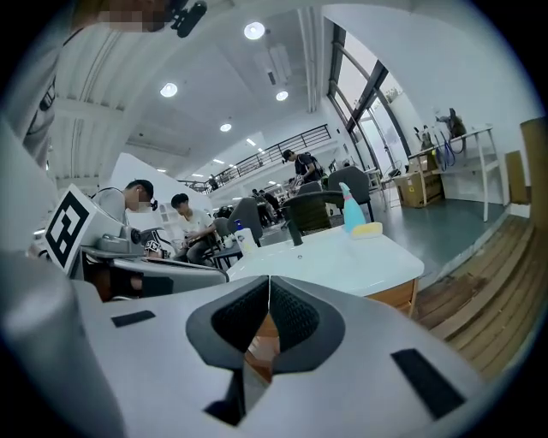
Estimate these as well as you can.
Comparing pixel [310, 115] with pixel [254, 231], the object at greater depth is pixel [310, 115].
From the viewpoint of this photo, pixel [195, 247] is 1.36 meters away.
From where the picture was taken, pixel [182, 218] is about 1.48 meters away.
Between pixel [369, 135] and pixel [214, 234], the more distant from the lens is pixel [369, 135].
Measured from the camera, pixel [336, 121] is 4.25 meters away.
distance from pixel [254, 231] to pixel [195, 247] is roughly 0.79 meters
